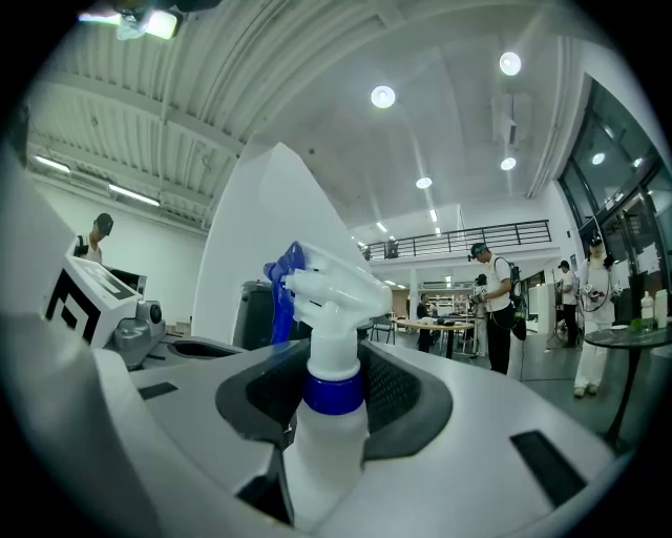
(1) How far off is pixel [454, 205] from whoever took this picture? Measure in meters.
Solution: 5.27 m
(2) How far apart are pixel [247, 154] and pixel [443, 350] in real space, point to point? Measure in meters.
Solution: 4.44 m
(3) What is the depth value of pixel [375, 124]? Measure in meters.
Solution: 3.38 m
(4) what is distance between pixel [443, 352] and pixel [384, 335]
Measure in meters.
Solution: 1.46 m
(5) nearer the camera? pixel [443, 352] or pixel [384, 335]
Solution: pixel [443, 352]
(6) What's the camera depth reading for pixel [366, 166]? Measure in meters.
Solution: 4.93 m
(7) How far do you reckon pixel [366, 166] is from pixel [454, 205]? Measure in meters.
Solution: 3.80 m
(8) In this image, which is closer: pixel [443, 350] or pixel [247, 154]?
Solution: pixel [247, 154]
